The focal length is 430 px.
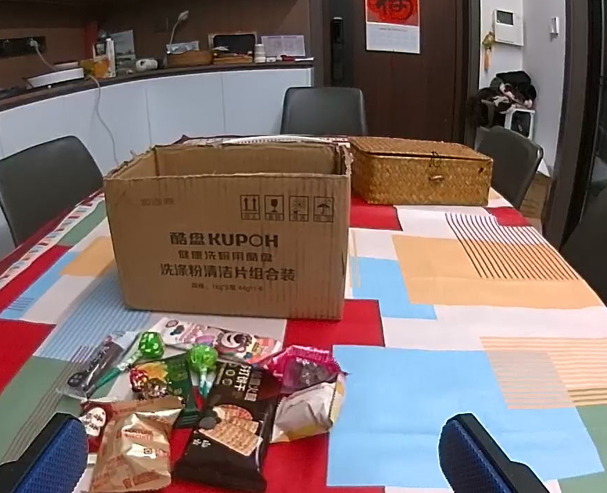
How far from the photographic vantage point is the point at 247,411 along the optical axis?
29.0 centimetres

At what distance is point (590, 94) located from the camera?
1579mm

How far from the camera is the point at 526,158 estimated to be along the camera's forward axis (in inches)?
33.51

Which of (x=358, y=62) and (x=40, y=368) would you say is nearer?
(x=40, y=368)

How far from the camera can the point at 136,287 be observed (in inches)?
16.35

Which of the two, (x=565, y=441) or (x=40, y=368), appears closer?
(x=565, y=441)

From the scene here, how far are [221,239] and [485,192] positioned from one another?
0.570m

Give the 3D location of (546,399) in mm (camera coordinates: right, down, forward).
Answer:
(215, 126, 314)

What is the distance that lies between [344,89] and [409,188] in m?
1.313

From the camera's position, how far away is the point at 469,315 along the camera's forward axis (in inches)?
17.06

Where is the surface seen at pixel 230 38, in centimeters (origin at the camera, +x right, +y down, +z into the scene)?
(-38.5, -118.2, 219.5)

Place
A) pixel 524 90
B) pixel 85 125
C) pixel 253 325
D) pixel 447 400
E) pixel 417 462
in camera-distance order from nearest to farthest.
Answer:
1. pixel 417 462
2. pixel 447 400
3. pixel 253 325
4. pixel 85 125
5. pixel 524 90

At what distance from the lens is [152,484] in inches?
8.60

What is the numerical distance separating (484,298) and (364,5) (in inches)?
93.16

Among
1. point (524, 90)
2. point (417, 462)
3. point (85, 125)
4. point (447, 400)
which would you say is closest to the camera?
point (417, 462)

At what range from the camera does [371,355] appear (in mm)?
373

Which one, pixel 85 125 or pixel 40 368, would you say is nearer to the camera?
pixel 40 368

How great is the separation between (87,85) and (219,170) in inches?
55.82

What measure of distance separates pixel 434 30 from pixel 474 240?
2.211 m

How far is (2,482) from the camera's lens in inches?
2.43

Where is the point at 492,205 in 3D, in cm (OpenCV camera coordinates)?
(36.7, -8.6, 77.4)

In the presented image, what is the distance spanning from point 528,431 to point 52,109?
5.353 ft

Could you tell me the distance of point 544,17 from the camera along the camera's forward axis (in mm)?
1765
